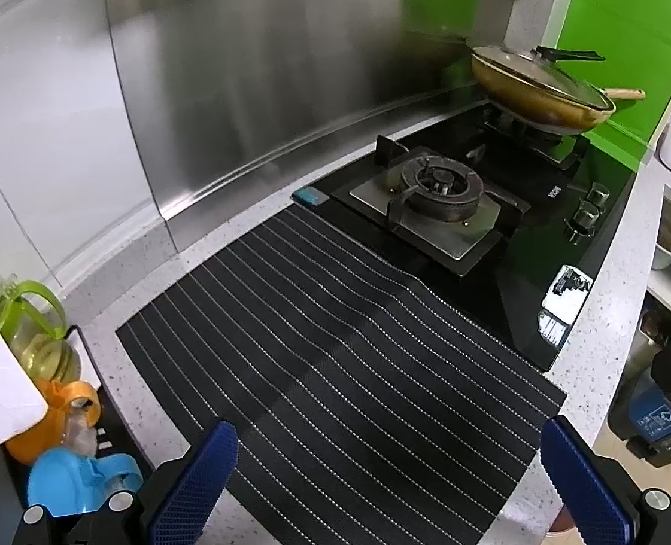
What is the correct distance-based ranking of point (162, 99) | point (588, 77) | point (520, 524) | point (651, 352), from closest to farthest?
point (520, 524) → point (162, 99) → point (588, 77) → point (651, 352)

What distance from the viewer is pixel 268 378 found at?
351 millimetres

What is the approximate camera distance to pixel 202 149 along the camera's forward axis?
424 mm

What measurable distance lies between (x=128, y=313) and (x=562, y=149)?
33.85 inches

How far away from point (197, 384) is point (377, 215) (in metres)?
0.310

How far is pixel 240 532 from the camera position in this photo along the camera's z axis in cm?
25.2

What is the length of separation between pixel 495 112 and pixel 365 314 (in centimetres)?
67.2

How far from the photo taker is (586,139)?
620 millimetres

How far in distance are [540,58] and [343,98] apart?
431mm

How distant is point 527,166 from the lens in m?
0.619

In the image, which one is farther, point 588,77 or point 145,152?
point 588,77

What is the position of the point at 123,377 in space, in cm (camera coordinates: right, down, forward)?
(-24.0, 10.6, 35.0)

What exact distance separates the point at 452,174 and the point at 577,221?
0.220 metres

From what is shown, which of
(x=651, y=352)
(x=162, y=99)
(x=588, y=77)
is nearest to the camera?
(x=162, y=99)

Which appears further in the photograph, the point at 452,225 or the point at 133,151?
the point at 452,225

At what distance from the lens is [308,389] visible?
340mm

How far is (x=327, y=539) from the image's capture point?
249 mm

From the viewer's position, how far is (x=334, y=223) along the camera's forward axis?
49.4 centimetres

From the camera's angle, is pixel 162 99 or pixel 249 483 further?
pixel 162 99

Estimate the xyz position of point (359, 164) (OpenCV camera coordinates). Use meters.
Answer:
(0.035, -0.176, 0.584)

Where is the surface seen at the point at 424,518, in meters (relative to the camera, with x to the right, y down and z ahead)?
(0.070, 0.210, 0.257)

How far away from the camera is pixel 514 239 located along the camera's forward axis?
47.5 centimetres

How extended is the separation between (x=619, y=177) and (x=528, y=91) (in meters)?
0.350
